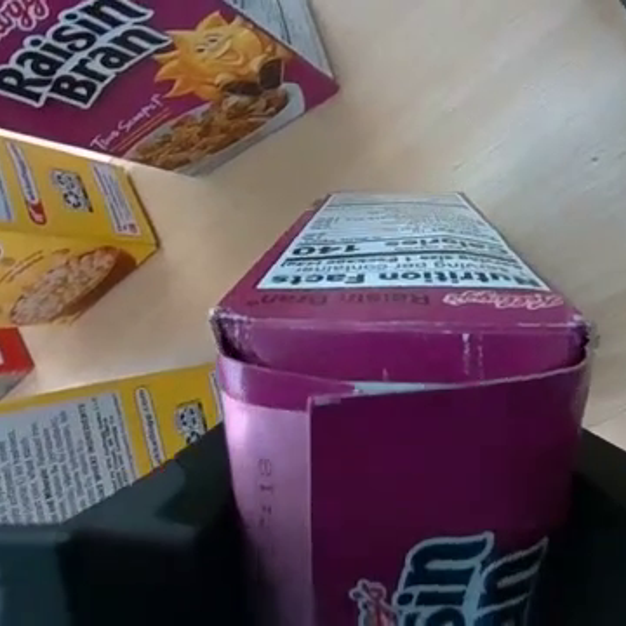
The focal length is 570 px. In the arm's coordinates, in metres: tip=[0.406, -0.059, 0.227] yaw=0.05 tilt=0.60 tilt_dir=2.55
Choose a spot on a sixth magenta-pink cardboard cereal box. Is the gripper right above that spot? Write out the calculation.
Sixth magenta-pink cardboard cereal box: at (404, 409)
Where the gripper would land: (501, 375)
Gap right in the image ≈ 0.024 m, after correcting for the viewing angle (in raw pixels, the point is left of the landing spot)
Gap up in the image ≈ 0.011 m, after correcting for the viewing angle (in raw pixels, the point is below the landing spot)
Image right, in the arm's axes = (cos(yaw), sin(yaw)) = (cos(0.05), sin(0.05)) = (0.999, 0.050)
Image up, in the arm's axes = (-sin(yaw), cos(yaw)) = (-0.050, 0.999)
Move = gap right × image right + gap up × image up = 0.024 × (0.999, 0.050) + 0.011 × (-0.050, 0.999) = (0.023, 0.012) m
Goal = tip + move = (0.406, -0.059) + (0.023, 0.012) = (0.429, -0.047) m
Distance to move = √(0.023² + 0.012²) = 0.026 m
Lined up (within 0.02 m)? 0.026 ≥ 0.02, so no
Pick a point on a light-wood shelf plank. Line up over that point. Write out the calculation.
Light-wood shelf plank: at (548, 192)
Where the gripper would land: (501, 375)
Gap right in the image ≈ 0.016 m
Gap up in the image ≈ 0.058 m
Image right, in the arm's axes = (cos(yaw), sin(yaw)) = (cos(0.05), sin(0.05)) = (0.999, 0.050)
Image up, in the arm's axes = (-sin(yaw), cos(yaw)) = (-0.050, 0.999)
Move = gap right × image right + gap up × image up = 0.016 × (0.999, 0.050) + 0.058 × (-0.050, 0.999) = (0.013, 0.059) m
Goal = tip + move = (0.406, -0.059) + (0.013, 0.059) = (0.419, 0.000) m
Distance to move = √(0.013² + 0.059²) = 0.060 m
Lined up before the move (within 0.02 m)? 0.060 ≥ 0.02, so no
